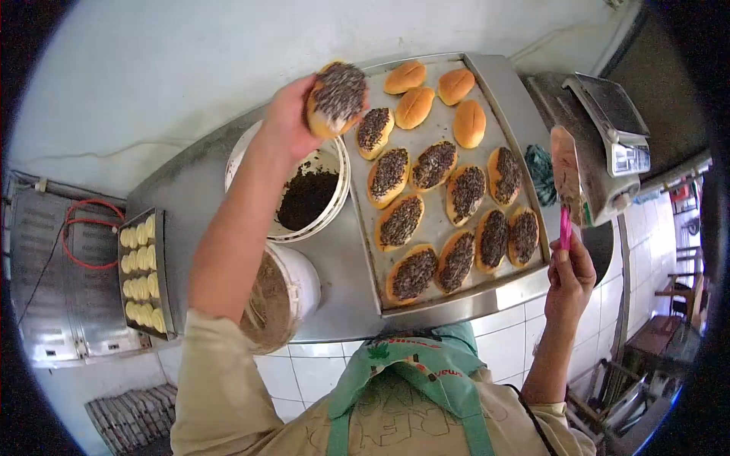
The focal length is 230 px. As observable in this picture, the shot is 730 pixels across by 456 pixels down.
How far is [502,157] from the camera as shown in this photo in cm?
42.3

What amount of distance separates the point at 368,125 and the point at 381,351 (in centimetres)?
45.9

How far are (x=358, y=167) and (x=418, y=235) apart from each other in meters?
0.20

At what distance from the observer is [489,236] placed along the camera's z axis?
0.41 metres

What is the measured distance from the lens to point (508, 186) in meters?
0.41

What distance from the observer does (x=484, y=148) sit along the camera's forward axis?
1.565 ft

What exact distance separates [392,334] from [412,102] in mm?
517

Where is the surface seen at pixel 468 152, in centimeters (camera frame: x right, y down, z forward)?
(25.0, -16.5, 48.1)

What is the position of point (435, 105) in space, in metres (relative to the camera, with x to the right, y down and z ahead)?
(0.185, -0.291, 0.503)

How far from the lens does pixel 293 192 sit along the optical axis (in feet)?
1.73

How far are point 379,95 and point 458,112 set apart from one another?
8.19 inches

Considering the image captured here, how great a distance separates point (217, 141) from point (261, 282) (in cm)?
49.1

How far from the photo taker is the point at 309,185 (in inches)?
20.69

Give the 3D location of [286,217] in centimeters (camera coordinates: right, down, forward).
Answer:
(-17.0, -1.3, 52.3)

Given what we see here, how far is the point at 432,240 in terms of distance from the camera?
1.545ft

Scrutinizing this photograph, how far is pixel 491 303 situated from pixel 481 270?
96 mm

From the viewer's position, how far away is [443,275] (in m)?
0.42

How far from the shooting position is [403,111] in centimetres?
48.4
